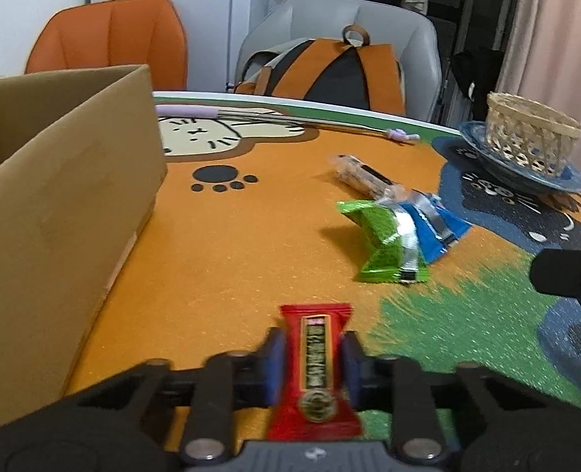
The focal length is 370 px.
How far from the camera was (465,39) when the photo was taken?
251.0 centimetres

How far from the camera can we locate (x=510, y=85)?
4.155 feet

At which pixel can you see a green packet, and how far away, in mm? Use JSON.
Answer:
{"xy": [383, 242], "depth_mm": 201}

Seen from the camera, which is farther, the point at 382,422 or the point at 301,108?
the point at 301,108

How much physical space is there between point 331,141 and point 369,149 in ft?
0.128

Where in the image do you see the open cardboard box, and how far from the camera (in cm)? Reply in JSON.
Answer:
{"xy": [32, 218], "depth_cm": 10.3}

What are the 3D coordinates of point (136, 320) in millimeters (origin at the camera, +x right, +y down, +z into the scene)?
(-78, 41, 172)

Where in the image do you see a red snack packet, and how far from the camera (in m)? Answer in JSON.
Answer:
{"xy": [314, 370], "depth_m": 0.125}

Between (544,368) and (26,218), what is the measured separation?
0.245m

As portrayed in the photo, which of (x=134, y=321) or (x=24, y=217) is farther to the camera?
(x=134, y=321)

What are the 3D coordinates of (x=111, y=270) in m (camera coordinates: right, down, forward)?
(-0.086, 0.016, 0.164)

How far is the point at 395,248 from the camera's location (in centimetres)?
20.2

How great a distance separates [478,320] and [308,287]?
99mm

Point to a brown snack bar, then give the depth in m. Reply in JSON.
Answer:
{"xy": [362, 175], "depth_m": 0.273}

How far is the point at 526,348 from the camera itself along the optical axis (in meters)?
0.170

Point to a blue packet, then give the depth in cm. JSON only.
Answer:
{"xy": [437, 226], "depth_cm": 22.2}

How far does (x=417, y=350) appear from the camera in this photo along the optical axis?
170mm

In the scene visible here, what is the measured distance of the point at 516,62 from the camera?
3.945ft

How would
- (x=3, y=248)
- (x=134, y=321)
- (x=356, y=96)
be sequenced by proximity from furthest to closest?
(x=356, y=96) → (x=134, y=321) → (x=3, y=248)

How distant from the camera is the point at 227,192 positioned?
0.273m

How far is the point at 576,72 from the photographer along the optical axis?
1159 millimetres

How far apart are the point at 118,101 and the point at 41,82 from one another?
0.318 feet
